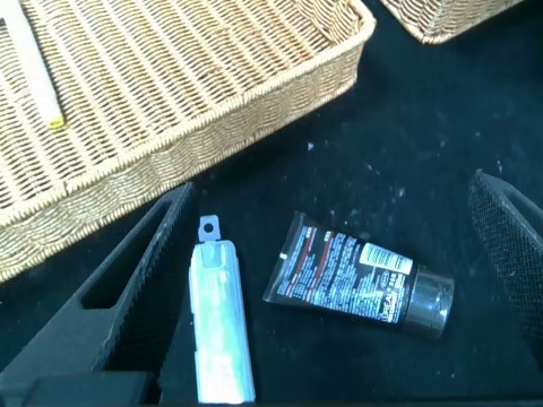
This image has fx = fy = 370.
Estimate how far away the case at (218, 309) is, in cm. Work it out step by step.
True size ≈ 3.7 cm
Opposite edges: (192, 313), (244, 307)
Apparent size = sqrt((244 - 192)^2 + (313 - 307)^2) = 52 px
Distance from the camera = focal length * true size / apparent size = 370 * 3.7 / 52 = 26.3 cm
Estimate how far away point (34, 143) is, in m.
0.304
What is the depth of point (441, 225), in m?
0.313
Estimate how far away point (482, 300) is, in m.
0.291
